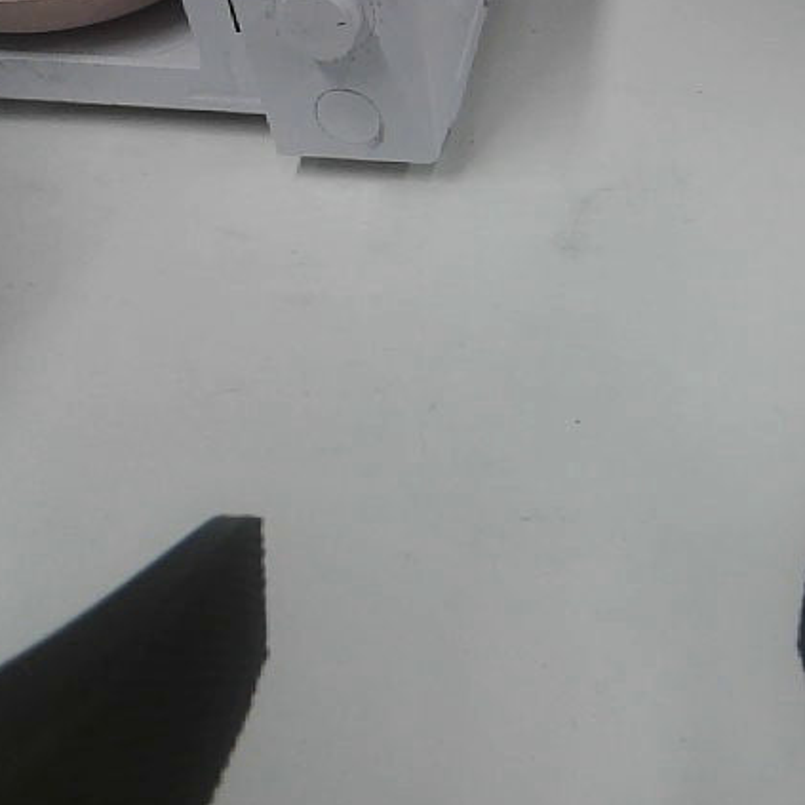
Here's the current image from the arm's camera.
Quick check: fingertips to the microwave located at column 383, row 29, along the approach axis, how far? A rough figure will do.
38 cm
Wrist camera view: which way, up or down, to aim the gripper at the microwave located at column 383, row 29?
up
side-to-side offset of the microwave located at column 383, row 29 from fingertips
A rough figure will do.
7 cm left
